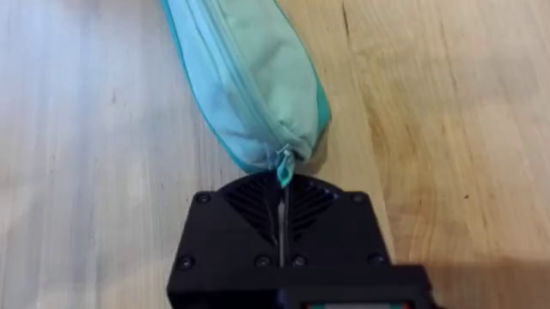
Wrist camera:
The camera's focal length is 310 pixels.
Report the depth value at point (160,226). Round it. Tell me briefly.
25cm.

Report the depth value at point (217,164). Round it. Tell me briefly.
25cm.

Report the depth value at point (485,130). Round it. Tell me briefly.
21cm.

